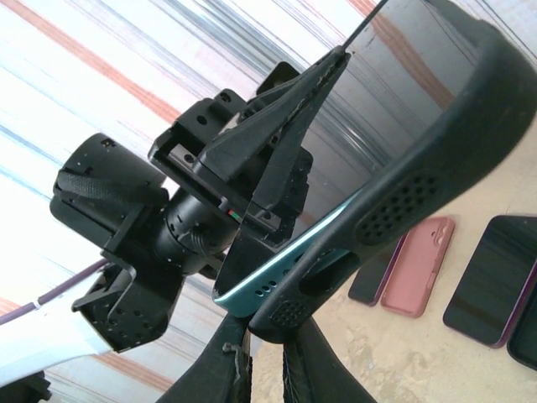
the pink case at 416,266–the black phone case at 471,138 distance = 46.8 centimetres.
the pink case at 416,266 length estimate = 15.2 centimetres.
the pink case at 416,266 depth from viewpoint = 46.6 centimetres.
